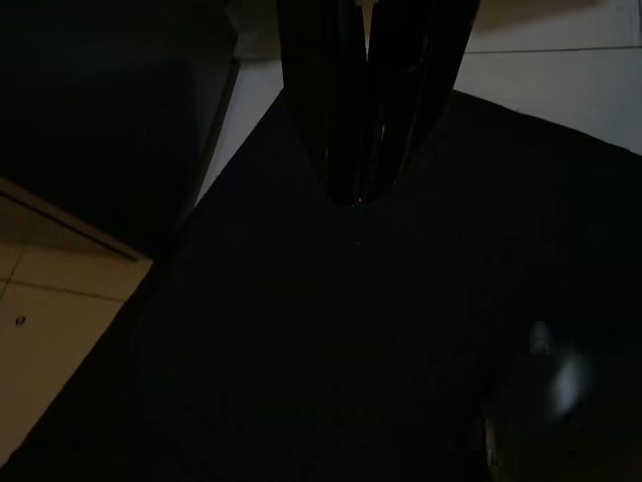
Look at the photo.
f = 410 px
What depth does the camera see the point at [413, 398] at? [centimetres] 29.6cm
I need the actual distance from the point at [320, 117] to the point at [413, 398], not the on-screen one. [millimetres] 269mm
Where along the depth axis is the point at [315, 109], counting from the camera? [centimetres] 7.6cm
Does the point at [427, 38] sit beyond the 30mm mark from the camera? Yes
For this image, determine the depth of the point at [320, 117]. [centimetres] 7.7cm
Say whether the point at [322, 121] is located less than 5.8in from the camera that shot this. Yes
